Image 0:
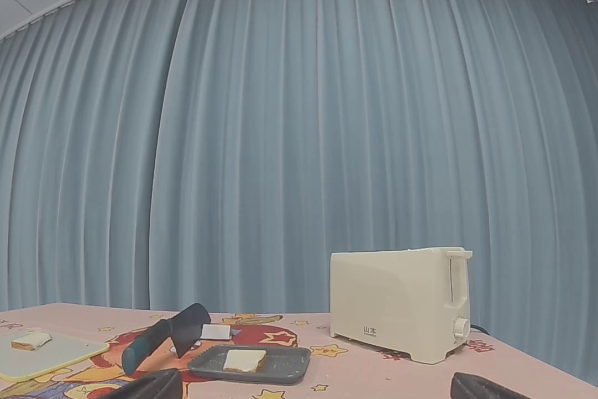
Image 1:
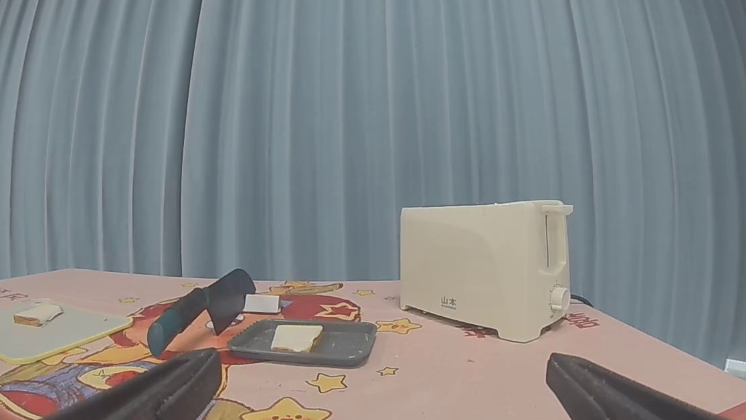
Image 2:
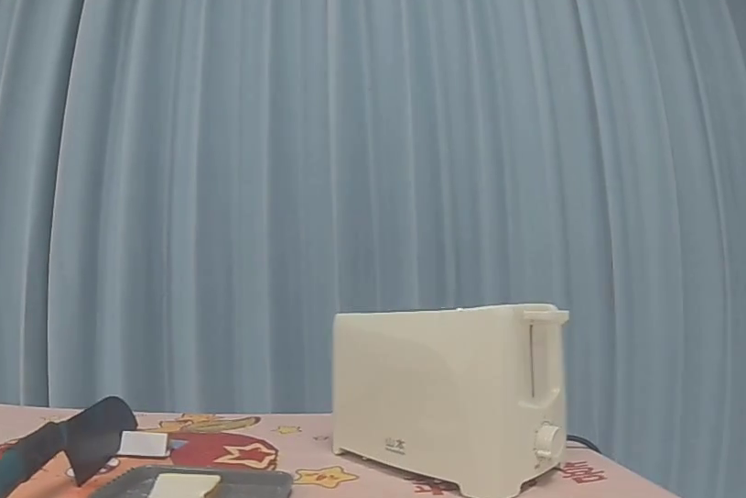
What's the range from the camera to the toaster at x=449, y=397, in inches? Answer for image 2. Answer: Around 15.5 in.
